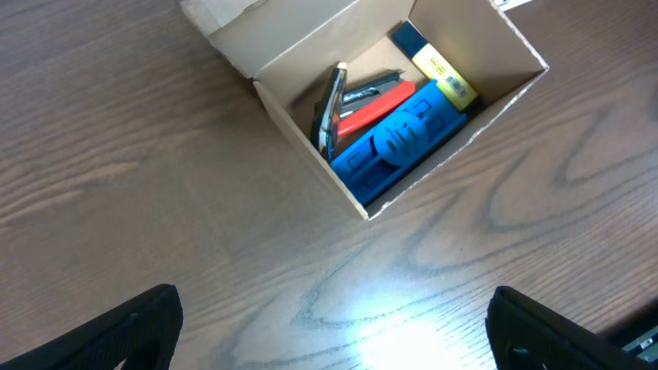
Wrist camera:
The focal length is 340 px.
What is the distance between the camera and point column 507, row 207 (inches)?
Close to 14 in.
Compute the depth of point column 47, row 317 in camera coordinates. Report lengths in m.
Roughly 0.32 m from the viewpoint.
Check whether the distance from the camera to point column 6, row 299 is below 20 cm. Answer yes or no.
No
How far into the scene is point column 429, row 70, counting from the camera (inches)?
Around 14 in.
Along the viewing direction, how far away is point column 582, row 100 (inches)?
I'd estimate 14 in.
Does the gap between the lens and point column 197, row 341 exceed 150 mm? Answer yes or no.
Yes
